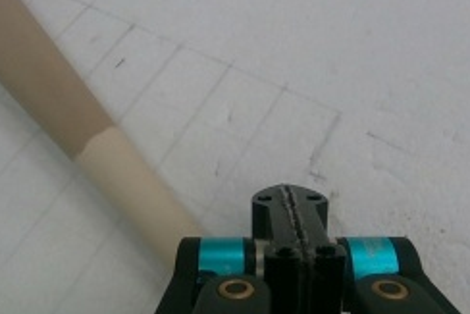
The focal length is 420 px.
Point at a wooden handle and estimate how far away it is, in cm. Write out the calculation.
Pixel: (45, 101)
Edge pixels: (41, 123), (86, 84)
Size in pixels = sqrt((86 - 41)**2 + (123 - 84)**2) = 60 px
Real size ~ 1.9 cm
Distance = focal length * real size / size in pixels = 420 * 1.9 / 60 = 13.3 cm
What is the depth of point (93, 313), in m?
0.105
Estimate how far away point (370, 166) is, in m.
0.123
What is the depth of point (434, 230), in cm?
11.5
